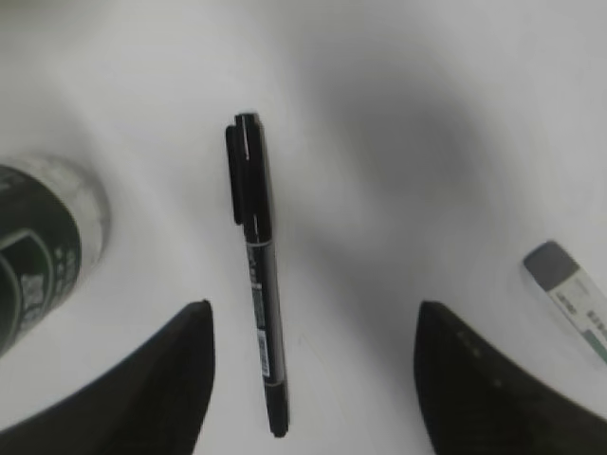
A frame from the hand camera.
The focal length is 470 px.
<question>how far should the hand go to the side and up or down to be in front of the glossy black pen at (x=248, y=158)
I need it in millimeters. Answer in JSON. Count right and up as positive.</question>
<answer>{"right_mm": -23, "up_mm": 30}</answer>
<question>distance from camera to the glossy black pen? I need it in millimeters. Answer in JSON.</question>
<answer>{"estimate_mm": 169}</answer>
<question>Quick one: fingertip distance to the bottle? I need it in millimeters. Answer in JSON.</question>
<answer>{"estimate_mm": 96}</answer>
